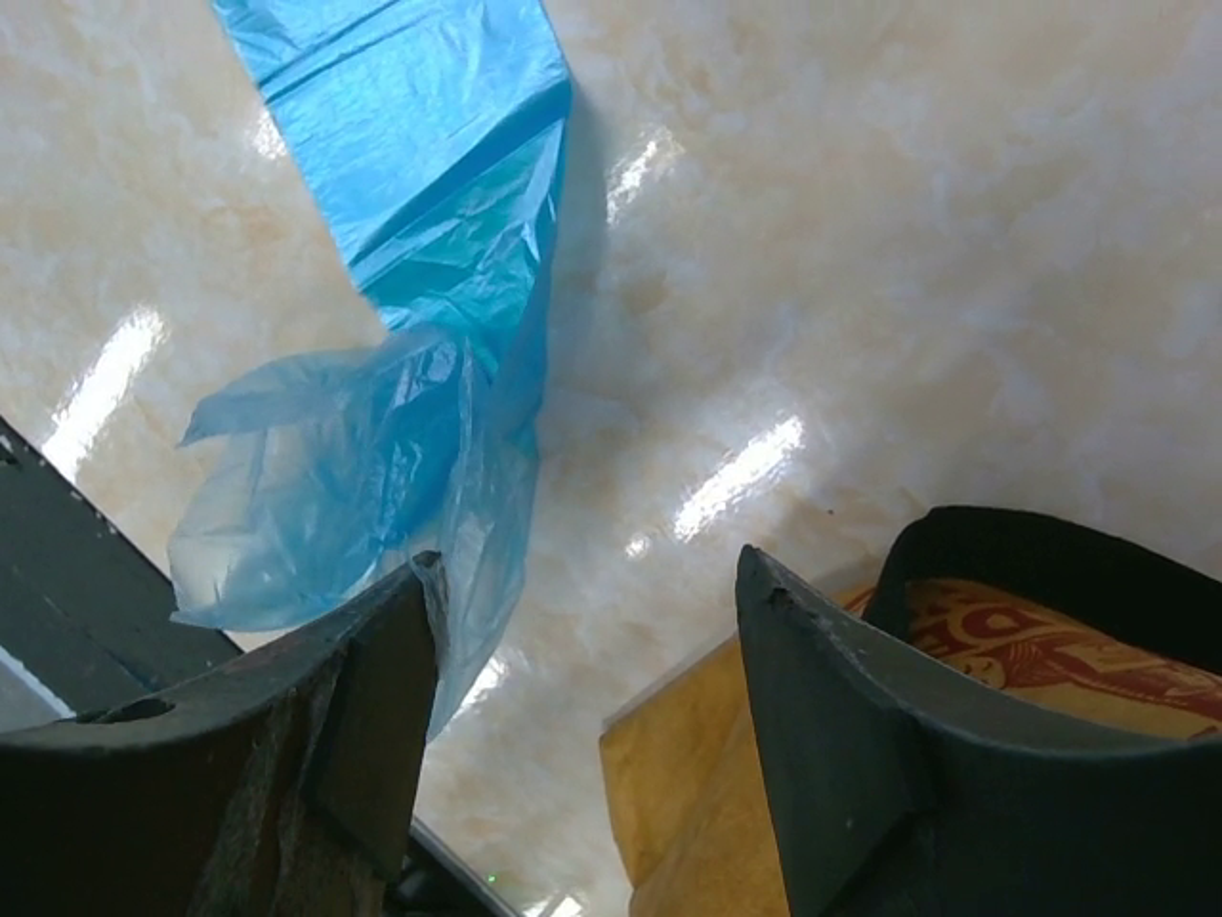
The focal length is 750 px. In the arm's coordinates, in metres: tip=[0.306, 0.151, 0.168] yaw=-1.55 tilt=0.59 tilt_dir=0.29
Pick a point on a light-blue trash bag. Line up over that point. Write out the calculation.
Light-blue trash bag: pixel (422, 109)
Going straight down, the gripper lands at: (667, 396)
Gap right in the image ≈ -0.095 m
Gap up in the image ≈ 0.105 m
Image right, in the arm's axes = (cos(yaw), sin(yaw)) = (cos(-1.55), sin(-1.55)) = (0.021, -1.000)
Image up, in the arm's axes = (-sin(yaw), cos(yaw)) = (1.000, 0.021)
Move = gap right × image right + gap up × image up = -0.095 × (0.021, -1.000) + 0.105 × (1.000, 0.021) = (0.103, 0.097) m
Goal = tip + move = (0.306, 0.151) + (0.103, 0.097) = (0.409, 0.248) m
Distance to move = √(0.103² + 0.097²) = 0.141 m
Lined up already (within 0.02 m)? 0.141 ≥ 0.02, so no
